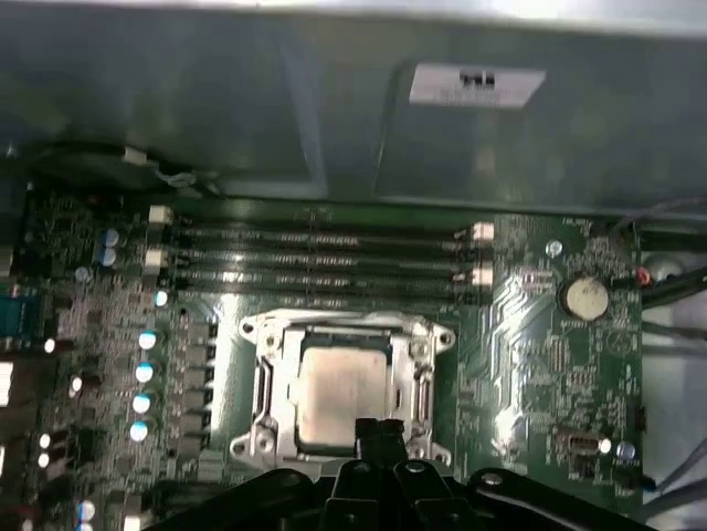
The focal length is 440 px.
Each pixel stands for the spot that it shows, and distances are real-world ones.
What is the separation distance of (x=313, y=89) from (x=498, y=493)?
0.360 feet

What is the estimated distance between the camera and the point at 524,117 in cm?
12.1

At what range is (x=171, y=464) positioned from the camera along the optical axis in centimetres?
20.2

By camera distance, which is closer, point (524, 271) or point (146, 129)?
point (146, 129)

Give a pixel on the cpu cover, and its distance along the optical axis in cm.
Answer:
[420,382], 20.2 cm

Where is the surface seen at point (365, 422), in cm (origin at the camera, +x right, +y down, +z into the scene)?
(0.5, 5.1, 14.7)

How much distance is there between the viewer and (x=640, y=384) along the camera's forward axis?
0.208 meters

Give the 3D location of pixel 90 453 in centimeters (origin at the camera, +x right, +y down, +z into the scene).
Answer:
(-12.1, 8.5, 20.2)

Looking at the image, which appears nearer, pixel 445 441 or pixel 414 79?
pixel 414 79

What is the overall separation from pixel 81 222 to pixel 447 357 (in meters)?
0.190

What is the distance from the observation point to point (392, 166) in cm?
16.8

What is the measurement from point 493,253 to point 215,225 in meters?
0.131

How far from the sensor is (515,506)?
10.0cm

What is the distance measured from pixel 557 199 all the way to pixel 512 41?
4.98 inches

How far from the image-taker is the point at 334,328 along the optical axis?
20.5cm

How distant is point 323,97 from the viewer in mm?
117

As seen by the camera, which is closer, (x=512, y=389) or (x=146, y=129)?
(x=146, y=129)

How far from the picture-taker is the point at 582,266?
0.213 metres
